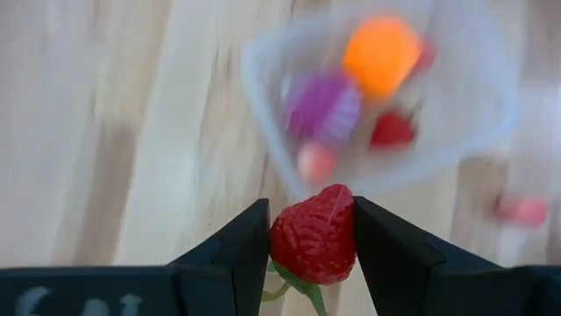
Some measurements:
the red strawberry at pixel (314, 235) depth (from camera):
4 in
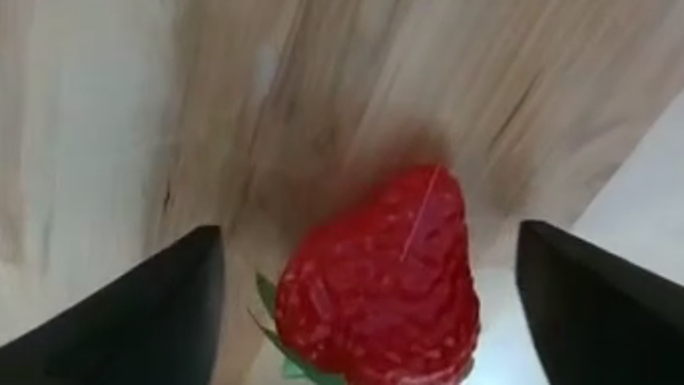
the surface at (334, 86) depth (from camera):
4 in
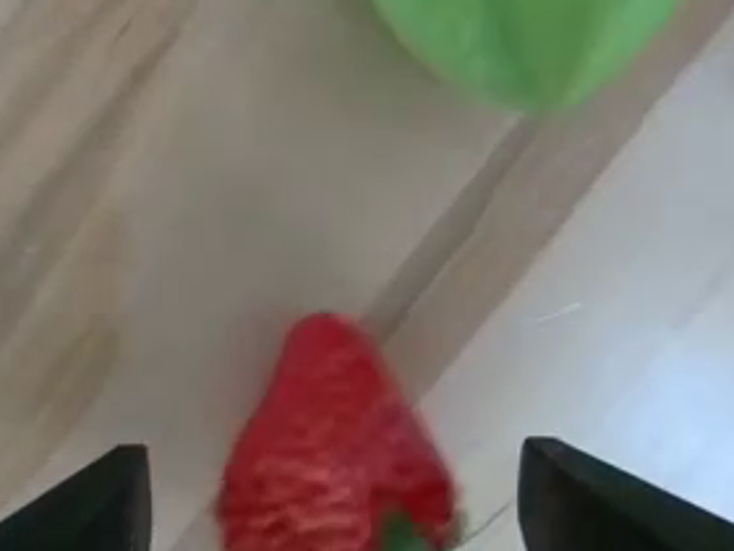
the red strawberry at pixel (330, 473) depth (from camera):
4 in
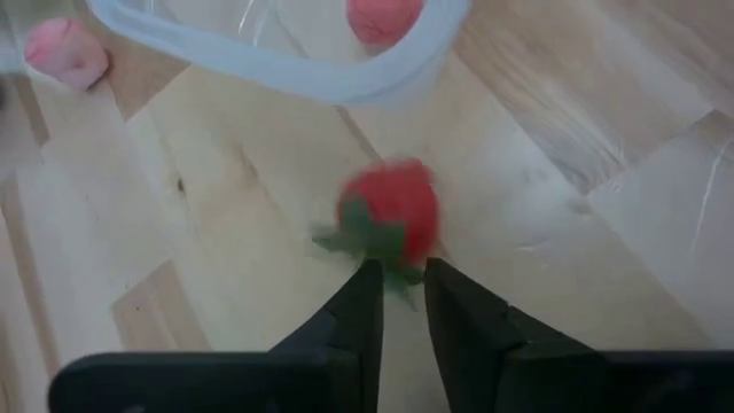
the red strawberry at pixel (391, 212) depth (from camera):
5 in
